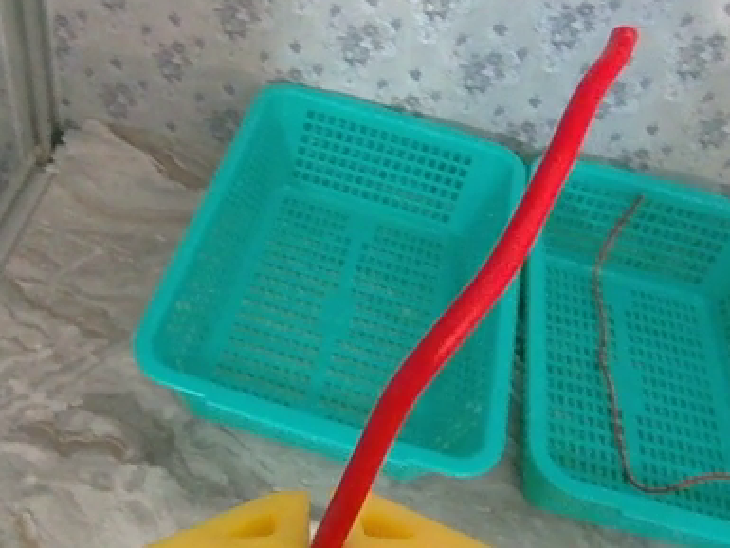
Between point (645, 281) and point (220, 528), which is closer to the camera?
point (220, 528)

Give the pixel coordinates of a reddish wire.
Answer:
[603,351]

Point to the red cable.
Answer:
[503,270]

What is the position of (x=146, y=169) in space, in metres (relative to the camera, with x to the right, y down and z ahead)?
(-0.225, -0.107, 0.750)

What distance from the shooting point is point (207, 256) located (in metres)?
0.593

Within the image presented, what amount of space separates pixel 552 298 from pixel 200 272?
0.360 metres

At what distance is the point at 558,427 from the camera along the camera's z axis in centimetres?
65.8

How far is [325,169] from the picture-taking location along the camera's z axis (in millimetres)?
754

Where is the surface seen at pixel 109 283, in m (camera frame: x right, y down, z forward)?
(-0.230, 0.009, 0.651)

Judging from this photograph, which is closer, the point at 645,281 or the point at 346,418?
the point at 346,418

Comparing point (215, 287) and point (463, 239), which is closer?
point (215, 287)

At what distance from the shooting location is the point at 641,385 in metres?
0.706

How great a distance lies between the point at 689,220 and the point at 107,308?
1.835 ft

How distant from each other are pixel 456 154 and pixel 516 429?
0.857 ft

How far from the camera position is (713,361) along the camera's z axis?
742mm

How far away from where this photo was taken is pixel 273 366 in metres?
0.631

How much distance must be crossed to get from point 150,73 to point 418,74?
26.6cm

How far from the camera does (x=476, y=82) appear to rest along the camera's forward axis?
0.704 meters

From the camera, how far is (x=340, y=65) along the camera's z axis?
70.2 centimetres
